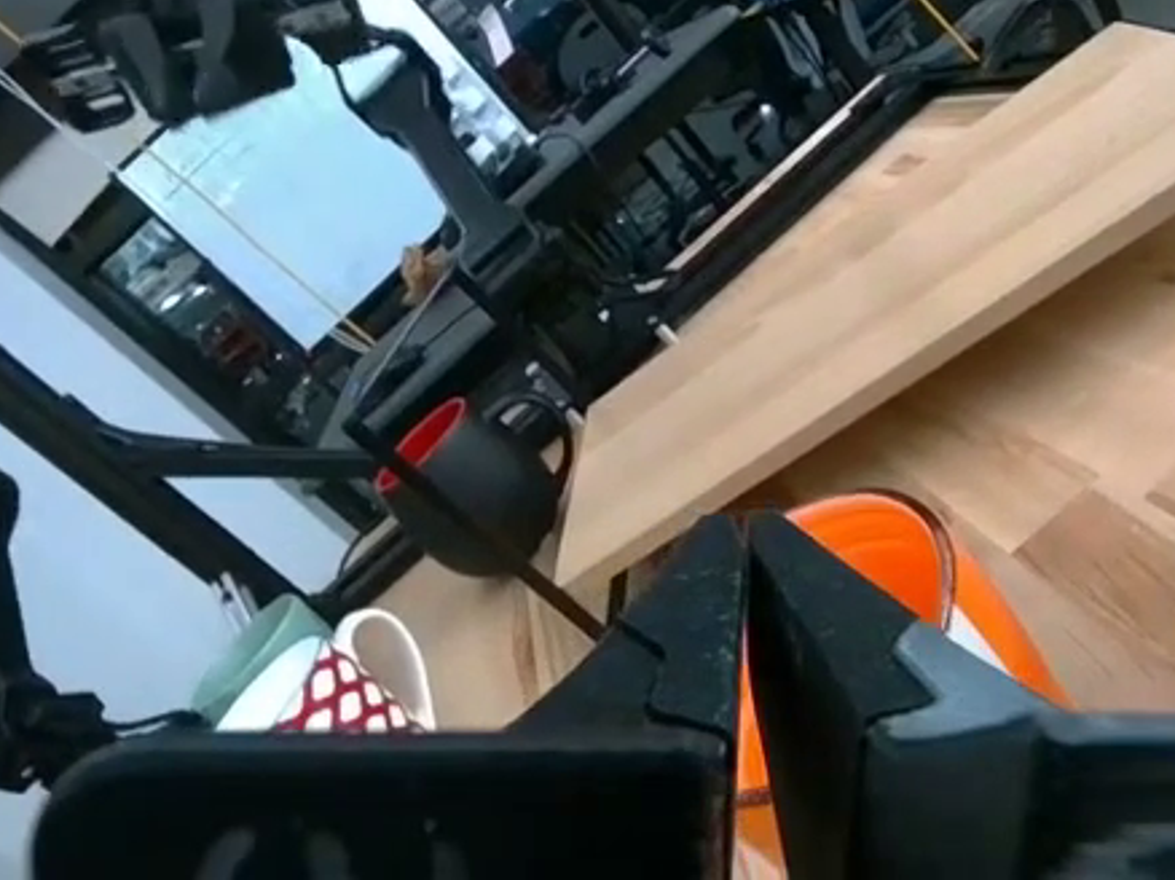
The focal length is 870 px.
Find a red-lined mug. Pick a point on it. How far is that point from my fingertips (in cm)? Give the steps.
Where the fingertips would meet: pixel (743, 548), depth ≈ 10.9 cm
Red-lined mug: pixel (465, 449), depth ≈ 55.2 cm
Ahead = object depth - fingertip depth = 55.2 - 10.9 = 44.3 cm
Right of the fingertips ≈ -13.3 cm
Down from the fingertips ≈ 1.3 cm
Total distance = √(ahead² + right² + down²) = √(44.3² + (-13.3)² + 1.3²) = 46.3 cm
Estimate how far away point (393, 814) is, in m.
0.036
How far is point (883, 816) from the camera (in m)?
0.057
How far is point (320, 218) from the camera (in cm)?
299.8
